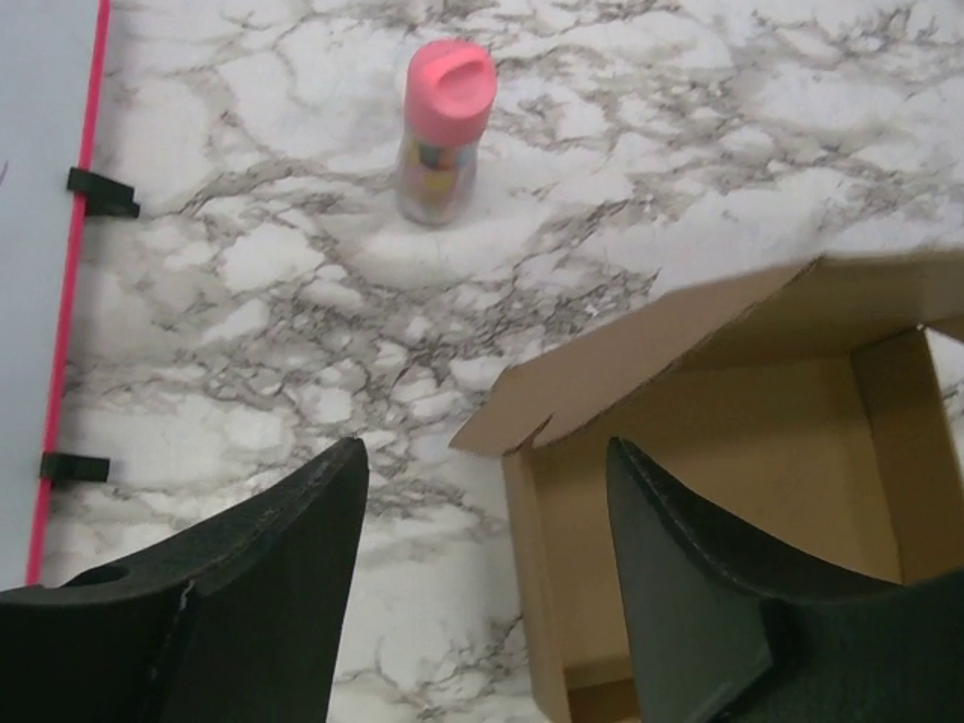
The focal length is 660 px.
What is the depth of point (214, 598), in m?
0.071
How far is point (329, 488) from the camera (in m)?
0.115
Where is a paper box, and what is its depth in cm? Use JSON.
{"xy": [761, 377], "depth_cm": 43.4}
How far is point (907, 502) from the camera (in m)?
0.416
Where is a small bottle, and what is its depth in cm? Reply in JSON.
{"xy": [451, 89], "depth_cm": 29.7}
